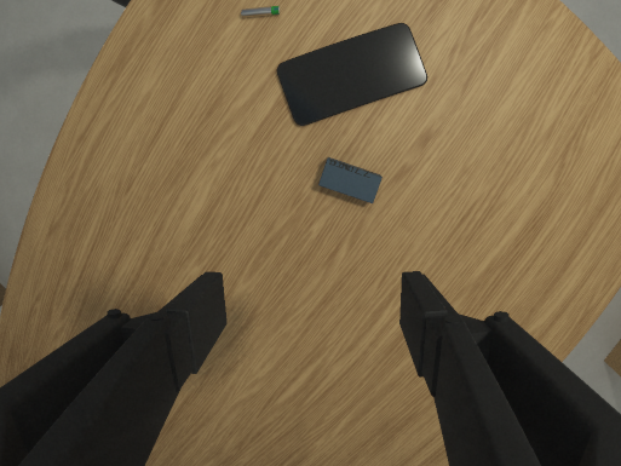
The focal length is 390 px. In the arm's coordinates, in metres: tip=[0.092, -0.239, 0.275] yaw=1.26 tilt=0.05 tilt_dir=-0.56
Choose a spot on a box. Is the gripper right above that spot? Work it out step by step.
Box: pixel (350, 180)
Where the gripper would land: (330, 187)
Error right in the picture ≈ 0.024 m
Error up in the picture ≈ 0.012 m
Picture right, in the arm's axes = (cos(yaw), sin(yaw)) = (cos(1.26), sin(1.26)) = (0.306, 0.952)
Picture up, in the arm's axes = (-sin(yaw), cos(yaw)) = (-0.952, 0.306)
Move = error right · picture right + error up · picture up = 0.024 · (0.306, 0.952) + 0.012 · (-0.952, 0.306) = (-0.004, 0.027) m
Goal = tip + move = (0.092, -0.239) + (-0.004, 0.027) = (0.088, -0.212) m
Distance to move = √((-0.004)² + 0.027²) = 0.027 m
Lined up (within 0.02 m)? 0.027 ≥ 0.02, so no
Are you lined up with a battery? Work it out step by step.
Battery: pixel (260, 11)
Where the gripper would land: (330, 187)
Error right in the picture ≈ -0.076 m
Error up in the picture ≈ 0.207 m
Picture right, in the arm's axes = (cos(yaw), sin(yaw)) = (cos(1.26), sin(1.26)) = (0.306, 0.952)
Picture up, in the arm's axes = (-sin(yaw), cos(yaw)) = (-0.952, 0.306)
Move = error right · picture right + error up · picture up = -0.076 · (0.306, 0.952) + 0.207 · (-0.952, 0.306) = (-0.220, -0.009) m
Goal = tip + move = (0.092, -0.239) + (-0.220, -0.009) = (-0.128, -0.248) m
Distance to move = √((-0.220)² + (-0.009)²) = 0.220 m
Lined up (within 0.02 m)? 0.220 ≥ 0.02, so no
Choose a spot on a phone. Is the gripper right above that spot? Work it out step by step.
Phone: pixel (351, 73)
Where the gripper would land: (330, 187)
Error right in the picture ≈ 0.026 m
Error up in the picture ≈ 0.131 m
Picture right, in the arm's axes = (cos(yaw), sin(yaw)) = (cos(1.26), sin(1.26)) = (0.306, 0.952)
Picture up, in the arm's axes = (-sin(yaw), cos(yaw)) = (-0.952, 0.306)
Move = error right · picture right + error up · picture up = 0.026 · (0.306, 0.952) + 0.131 · (-0.952, 0.306) = (-0.117, 0.065) m
Goal = tip + move = (0.092, -0.239) + (-0.117, 0.065) = (-0.025, -0.174) m
Distance to move = √((-0.117)² + 0.065²) = 0.134 m
Lined up (within 0.02 m)? 0.134 ≥ 0.02, so no
